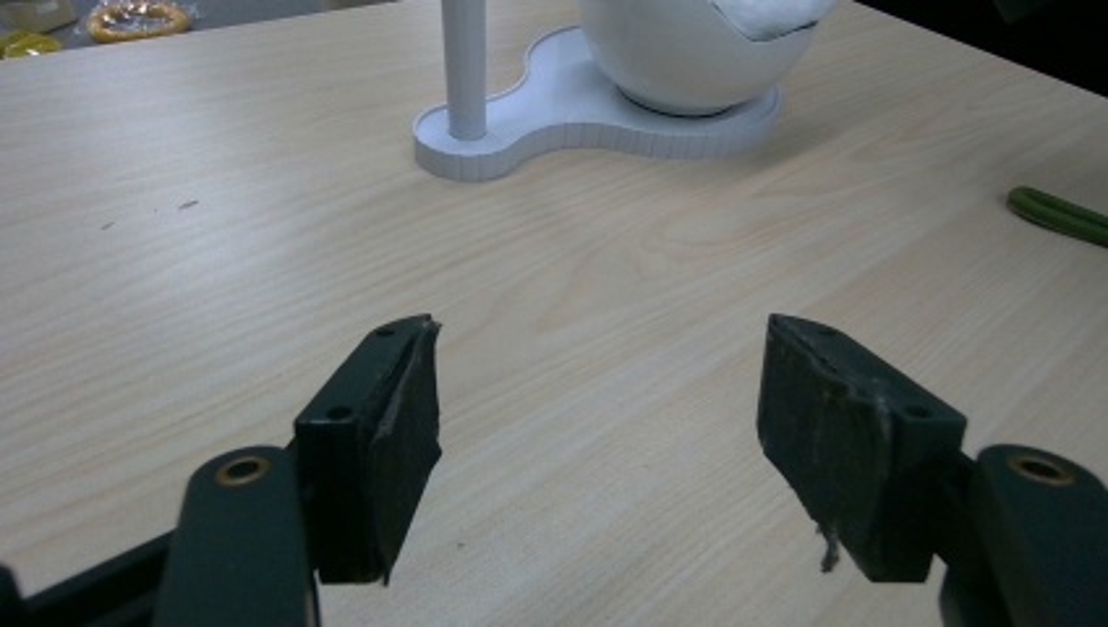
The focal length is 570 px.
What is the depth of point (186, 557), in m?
0.05
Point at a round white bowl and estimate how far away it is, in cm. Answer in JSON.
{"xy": [685, 66], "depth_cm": 28.8}
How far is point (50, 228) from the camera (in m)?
0.25
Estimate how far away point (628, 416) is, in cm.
20.5
